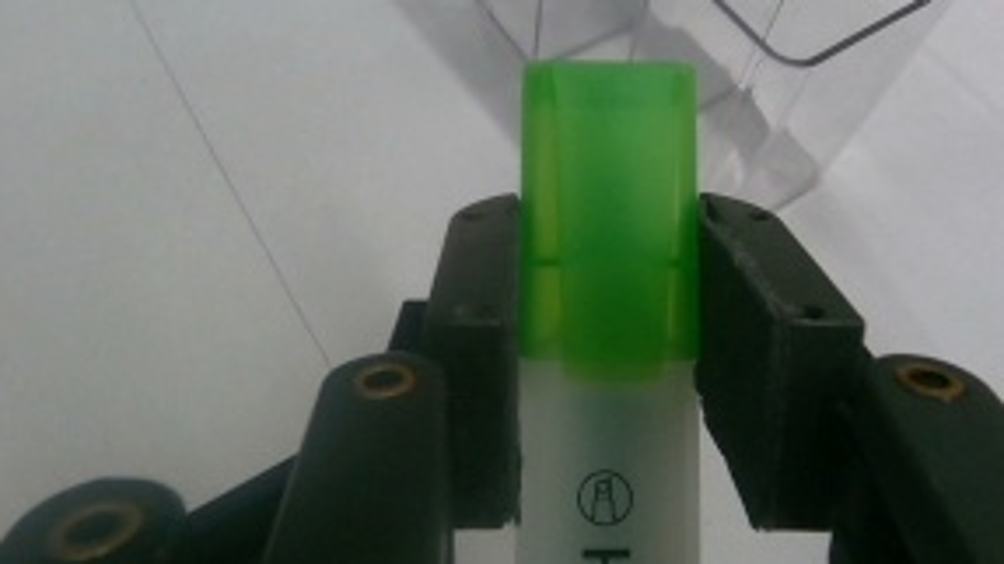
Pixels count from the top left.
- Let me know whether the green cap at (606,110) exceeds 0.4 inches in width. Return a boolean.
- True
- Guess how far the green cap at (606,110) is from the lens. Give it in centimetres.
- I'd say 9.1 centimetres.
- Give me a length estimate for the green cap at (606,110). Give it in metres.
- 0.037 metres or so.
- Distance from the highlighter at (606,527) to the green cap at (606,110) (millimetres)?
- About 48 millimetres apart.
